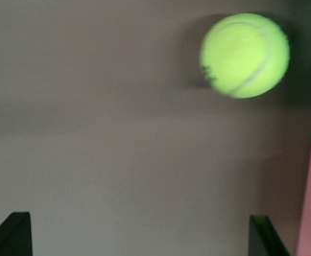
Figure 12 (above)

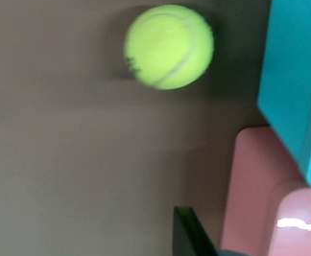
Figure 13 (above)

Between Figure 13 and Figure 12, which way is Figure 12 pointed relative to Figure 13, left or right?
left

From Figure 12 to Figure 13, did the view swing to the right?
yes

